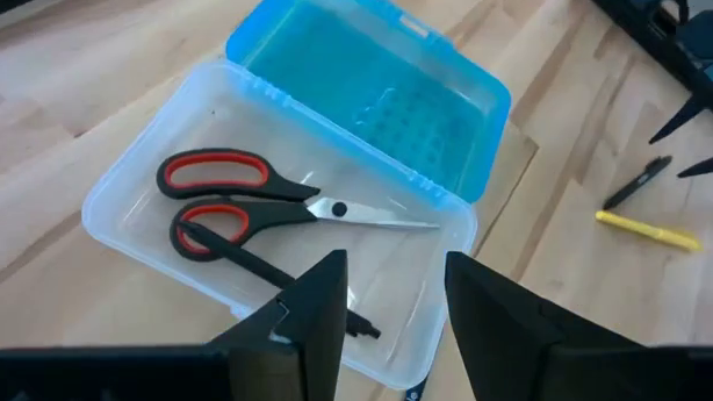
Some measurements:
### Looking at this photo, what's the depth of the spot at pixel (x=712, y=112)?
51.5 centimeters

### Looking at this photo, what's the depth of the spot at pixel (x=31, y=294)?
21.4 centimeters

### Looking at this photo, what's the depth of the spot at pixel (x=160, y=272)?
23.8 centimeters

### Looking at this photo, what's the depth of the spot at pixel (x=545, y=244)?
34.0 centimeters

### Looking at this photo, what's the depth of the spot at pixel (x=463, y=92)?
36.3 centimeters

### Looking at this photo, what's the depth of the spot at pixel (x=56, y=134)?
25.0 centimeters

